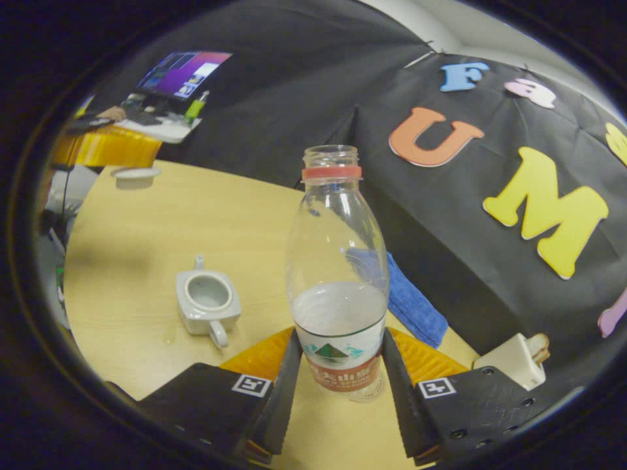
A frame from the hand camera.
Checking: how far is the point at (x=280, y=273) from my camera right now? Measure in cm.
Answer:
That's 32.5 centimetres.
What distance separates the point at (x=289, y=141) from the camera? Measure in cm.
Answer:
It's roughly 84.4 centimetres from the lens.
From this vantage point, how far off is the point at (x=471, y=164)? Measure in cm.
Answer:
It's roughly 47.5 centimetres from the lens.
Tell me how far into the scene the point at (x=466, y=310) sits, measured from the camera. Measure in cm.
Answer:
The camera is 40.2 centimetres from the point at (x=466, y=310).
